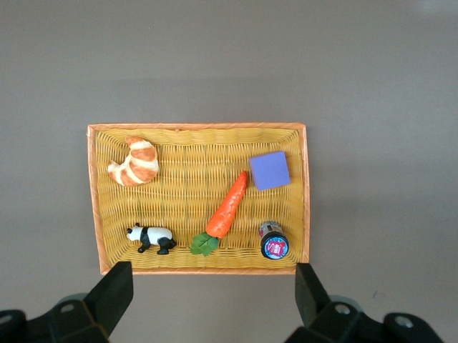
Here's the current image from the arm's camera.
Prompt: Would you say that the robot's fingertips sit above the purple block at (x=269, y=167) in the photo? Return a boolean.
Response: False

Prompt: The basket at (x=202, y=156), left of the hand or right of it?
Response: left

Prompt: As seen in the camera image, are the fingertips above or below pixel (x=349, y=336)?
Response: Above

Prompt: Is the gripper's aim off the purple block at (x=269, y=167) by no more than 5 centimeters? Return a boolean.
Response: False

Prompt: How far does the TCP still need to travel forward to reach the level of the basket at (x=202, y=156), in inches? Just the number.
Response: 15.8

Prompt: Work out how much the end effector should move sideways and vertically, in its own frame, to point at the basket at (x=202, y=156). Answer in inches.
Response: 1.9 to the left / 2.5 up

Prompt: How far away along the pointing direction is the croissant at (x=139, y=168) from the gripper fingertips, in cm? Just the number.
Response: 35.0

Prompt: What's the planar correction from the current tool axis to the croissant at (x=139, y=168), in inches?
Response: 6.3 to the left / 1.7 up

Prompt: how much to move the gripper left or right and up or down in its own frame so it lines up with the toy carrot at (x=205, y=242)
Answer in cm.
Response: 4.0 to the left / 10.3 down

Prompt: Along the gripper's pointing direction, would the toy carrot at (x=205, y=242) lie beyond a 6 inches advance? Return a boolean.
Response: True

